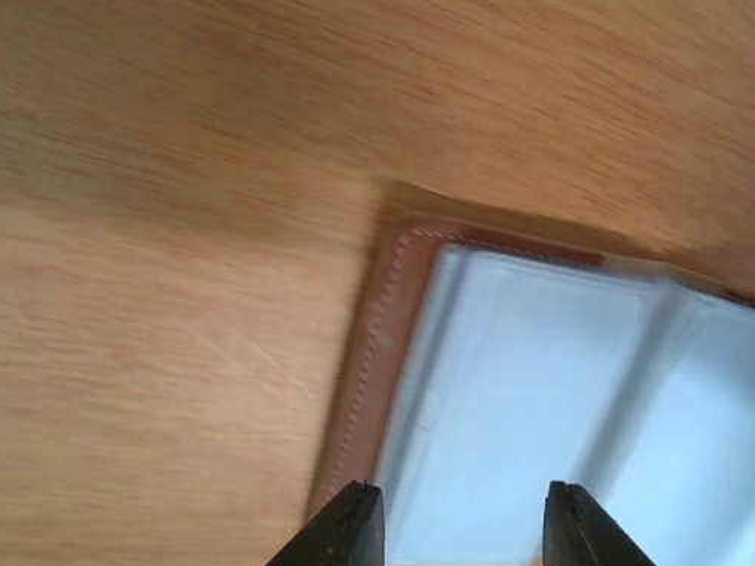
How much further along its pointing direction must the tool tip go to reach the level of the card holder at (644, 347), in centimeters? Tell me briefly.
About 7.1 centimetres along the axis.
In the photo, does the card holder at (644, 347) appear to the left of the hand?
No.
